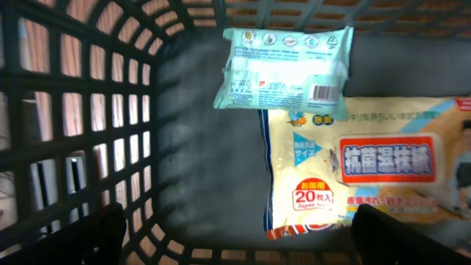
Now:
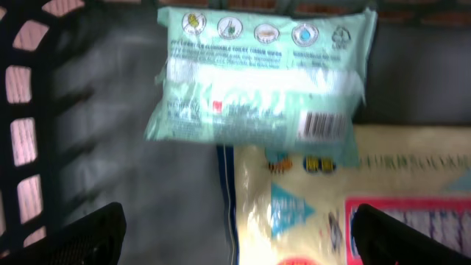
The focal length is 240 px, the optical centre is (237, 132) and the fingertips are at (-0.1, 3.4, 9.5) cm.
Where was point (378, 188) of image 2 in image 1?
[360, 132]
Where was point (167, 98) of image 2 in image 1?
[231, 80]
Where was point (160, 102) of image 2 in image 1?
[223, 85]
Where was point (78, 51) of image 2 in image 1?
[172, 56]
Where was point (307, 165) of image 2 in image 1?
[315, 121]
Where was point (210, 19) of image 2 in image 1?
[258, 34]
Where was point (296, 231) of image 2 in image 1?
[310, 161]
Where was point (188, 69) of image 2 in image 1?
[244, 63]
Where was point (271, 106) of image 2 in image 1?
[293, 82]
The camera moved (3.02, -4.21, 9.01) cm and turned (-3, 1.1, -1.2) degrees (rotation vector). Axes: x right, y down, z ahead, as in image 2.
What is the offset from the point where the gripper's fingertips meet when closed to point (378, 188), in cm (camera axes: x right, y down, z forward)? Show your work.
In image 1: (360, 132)
Lens distortion: small
Corrected for the turn = (360, 132) rotated by (3, -1.1, 1.2) degrees = (354, 122)
Shift in y = 122 - 188 = -66 px
Pixels from centre = 122 - 132 = -10 px
Depth = (focal length * move down - pixels from centre * move ahead) / shift = (240 * (-4.21) - (-10) * 9.01) / (-66) = (-1010.4 - (-90.1)) / (-66) = -920.3 / (-66) = 13.9 cm
Right of the camera = (x - centre x) * depth / focal length = (378 - 237) * 13.9 / 240 = 8.2 cm
Down from the camera = (y - centre y) * depth / focal length = (188 - 132) * 13.9 / 240 = 3.2 cm
From the fingertips = (right, down, depth) - fingertips = (8.2, 3.2, 13.9) - (-0.1, 3.4, 9.5) = (8.3, -0.2, 4.4) cm
If I closed now, would that point be between the fingertips? no
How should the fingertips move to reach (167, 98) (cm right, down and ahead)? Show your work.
In image 1: (231, 80)
Lens distortion: small
Corrected for the turn = (231, 80) rotated by (3, -1.1, 1.2) degrees = (228, 66)
Shift in x = 228 - 167 = 61 px
Pixels from centre = 228 - 237 = -9 px
Depth = (focal length * move right - pixels from centre * move ahead) / shift = (240 * 3.02 - (-9) * 9.01) / 61 = (724.8 - (-81.09)) / 61 = 805.89 / 61 = 13.2 cm
Right of the camera = (x - centre x) * depth / focal length = (167 - 237) * 13.2 / 240 = -3.9 cm
Down from the camera = (y - centre y) * depth / focal length = (98 - 132) * 13.2 / 240 = -1.9 cm
From the fingertips = (right, down, depth) - fingertips = (-3.9, -1.9, 13.2) - (-0.1, 3.4, 9.5) = (-3.8, -5.3, 3.7) cm
If I closed now, would that point be between the fingertips? no
